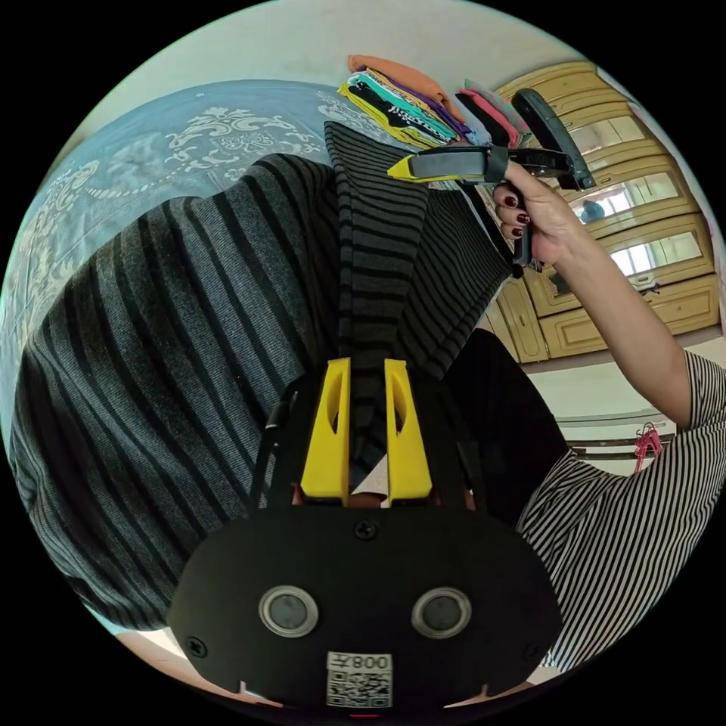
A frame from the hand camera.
* **shallower of the spot at (231, 470) and the spot at (352, 217):** The spot at (231, 470).
* **shallower of the spot at (239, 297) and the spot at (437, 339):** The spot at (239, 297).
* **shallower of the spot at (476, 247) and the spot at (519, 286):** The spot at (476, 247).
* **measured distance the spot at (437, 339) to the spot at (257, 398):** 0.288 m.
* **the spot at (257, 398) z-depth:** 0.184 m.
* **measured distance the spot at (476, 247) to the spot at (239, 297):** 0.666 m.
